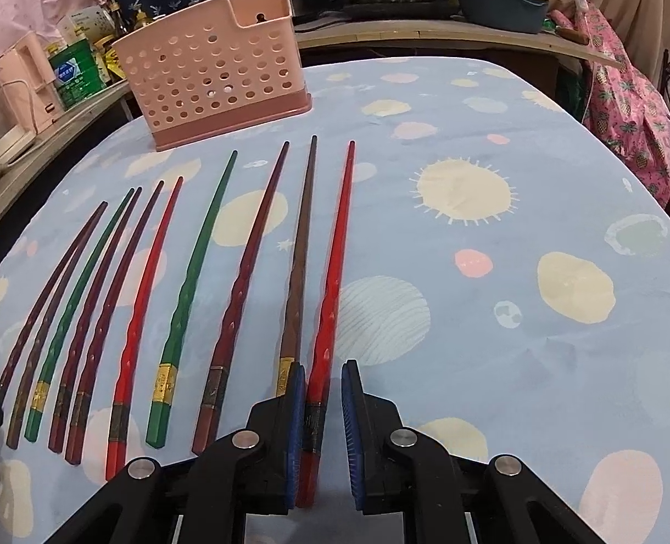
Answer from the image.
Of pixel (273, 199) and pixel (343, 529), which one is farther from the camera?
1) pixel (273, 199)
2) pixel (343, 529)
1)
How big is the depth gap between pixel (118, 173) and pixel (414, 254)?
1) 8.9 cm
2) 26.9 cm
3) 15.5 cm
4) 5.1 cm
3)
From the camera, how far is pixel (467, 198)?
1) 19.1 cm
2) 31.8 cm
1)
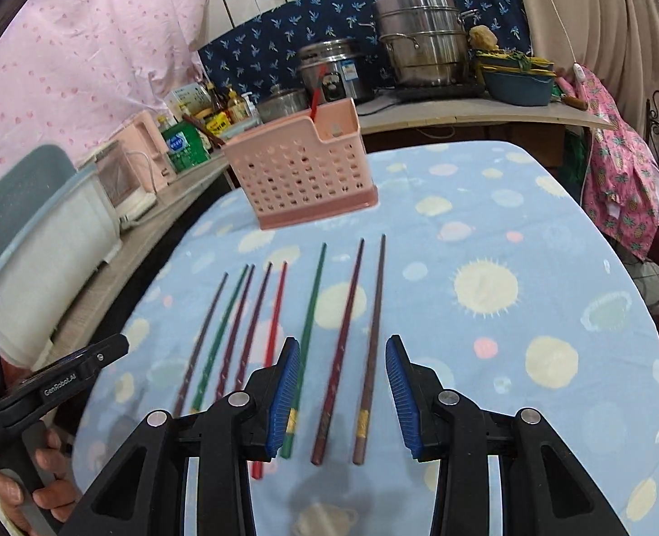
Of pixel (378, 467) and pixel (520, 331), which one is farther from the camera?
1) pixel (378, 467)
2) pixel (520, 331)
2)
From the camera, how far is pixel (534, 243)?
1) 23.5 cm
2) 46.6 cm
1)
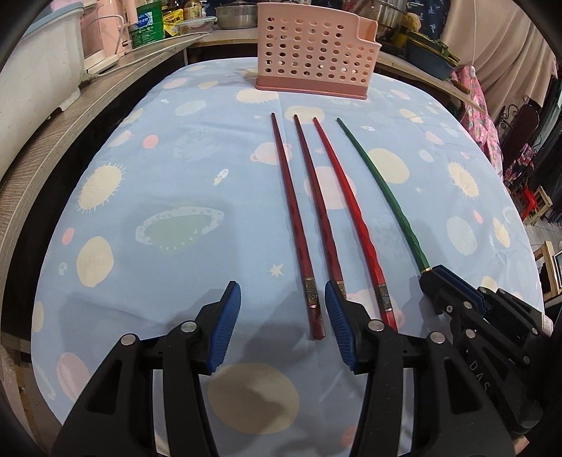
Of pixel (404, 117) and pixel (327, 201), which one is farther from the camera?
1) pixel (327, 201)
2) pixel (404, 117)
2)
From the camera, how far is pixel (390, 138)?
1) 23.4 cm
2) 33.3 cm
1)
